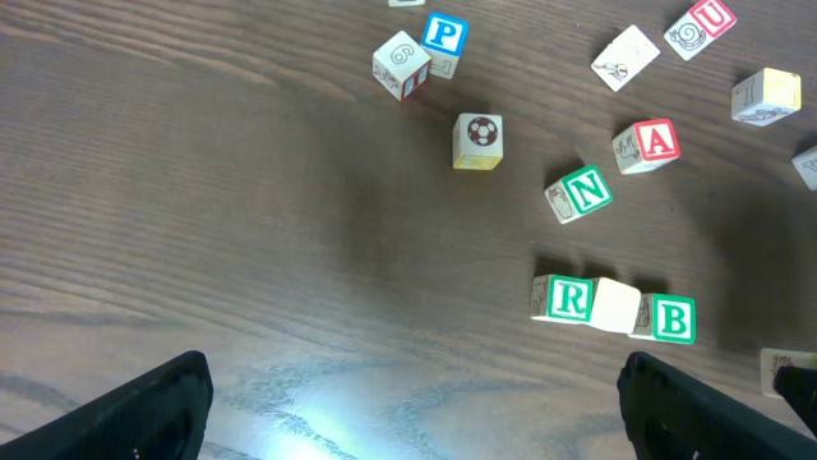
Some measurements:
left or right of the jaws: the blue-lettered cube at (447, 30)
Right, as far as I can tell.
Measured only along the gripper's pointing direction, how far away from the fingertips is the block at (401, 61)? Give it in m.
Looks like 0.240 m.
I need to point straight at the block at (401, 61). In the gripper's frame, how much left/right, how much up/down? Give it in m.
The in-plane displacement from the gripper axis to the block at (401, 61) amounts to 0.007 m left and 0.051 m up.
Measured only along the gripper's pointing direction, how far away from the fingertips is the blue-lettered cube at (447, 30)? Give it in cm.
Roughly 25.9 cm ahead of the tips.
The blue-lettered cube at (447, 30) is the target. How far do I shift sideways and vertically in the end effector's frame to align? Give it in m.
It's 0.026 m right and 0.071 m up in the gripper's frame.
